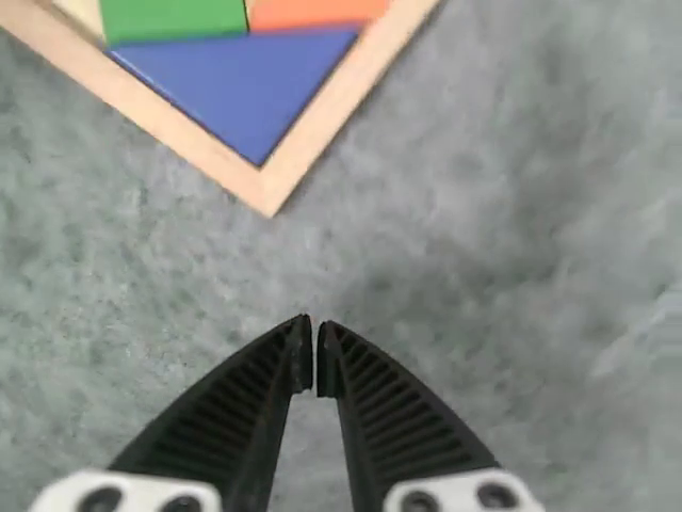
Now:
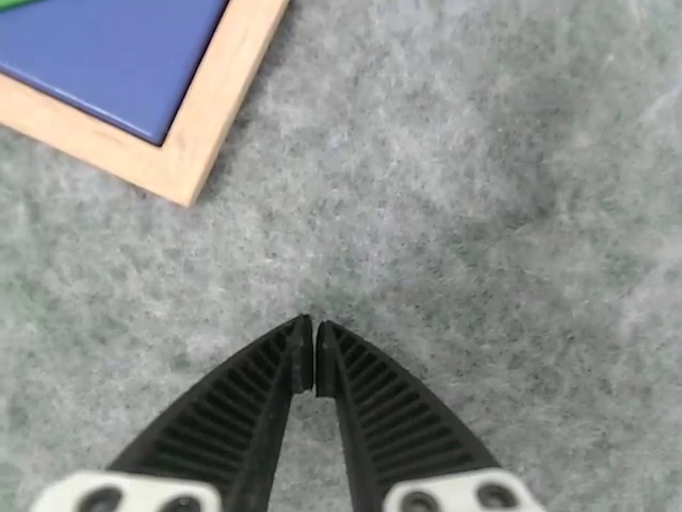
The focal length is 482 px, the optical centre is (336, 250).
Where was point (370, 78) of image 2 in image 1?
[431, 140]
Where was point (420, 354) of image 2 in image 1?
[424, 367]
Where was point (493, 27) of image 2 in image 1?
[538, 117]
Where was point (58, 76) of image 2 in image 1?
[190, 95]
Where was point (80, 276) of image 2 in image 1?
[169, 254]
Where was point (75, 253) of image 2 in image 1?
[169, 235]
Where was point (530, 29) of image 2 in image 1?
[566, 124]
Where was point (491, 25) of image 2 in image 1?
[536, 115]
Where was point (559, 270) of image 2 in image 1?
[548, 321]
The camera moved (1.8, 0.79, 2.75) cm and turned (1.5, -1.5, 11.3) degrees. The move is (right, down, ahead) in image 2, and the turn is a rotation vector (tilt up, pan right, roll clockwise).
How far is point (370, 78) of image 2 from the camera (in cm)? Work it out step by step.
In image 1: (431, 140)
Lens distortion: small
Corrected for the turn = (431, 140) rotated by (-1.5, 1.5, -11.3) degrees = (421, 135)
Disparity in y = 135 - 78 = 57 px
Pixels from centre = 135 - 250 = -115 px
Depth = (focal length * move down - pixels from centre * move ahead) / disparity = (482 * 0.79 - (-115) * 2.75) / 57 = (380.78 - (-316.25)) / 57 = 697.03 / 57 = 12.2 cm
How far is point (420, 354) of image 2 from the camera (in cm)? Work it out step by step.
In image 1: (424, 367)
Lens distortion: small
Corrected for the turn = (424, 367) rotated by (-1.5, 1.5, -11.3) degrees = (460, 360)
Disparity in x = 460 - 420 = 40 px
Pixels from centre = 460 - 336 = 124 px
Depth = (focal length * move right - pixels from centre * move ahead) / disparity = (482 * 1.8 - 124 * 2.75) / 40 = (867.6 - 341) / 40 = 526.6 / 40 = 13.2 cm
